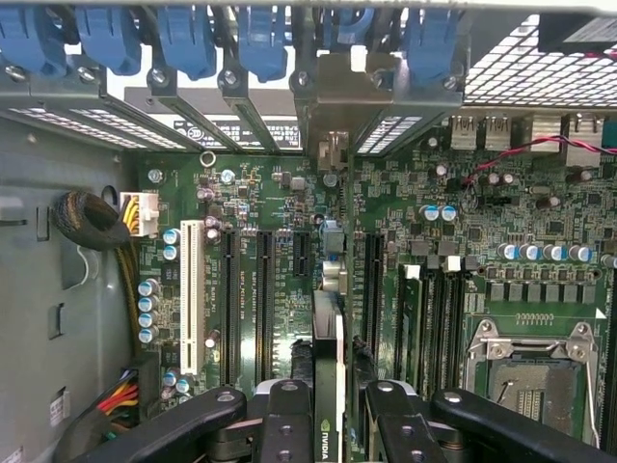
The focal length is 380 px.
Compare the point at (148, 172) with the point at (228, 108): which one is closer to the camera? the point at (228, 108)
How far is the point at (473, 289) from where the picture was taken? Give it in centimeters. about 22 centimetres
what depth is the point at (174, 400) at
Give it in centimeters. about 22 centimetres
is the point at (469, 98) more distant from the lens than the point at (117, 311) no
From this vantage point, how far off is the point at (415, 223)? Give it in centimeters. about 22 centimetres
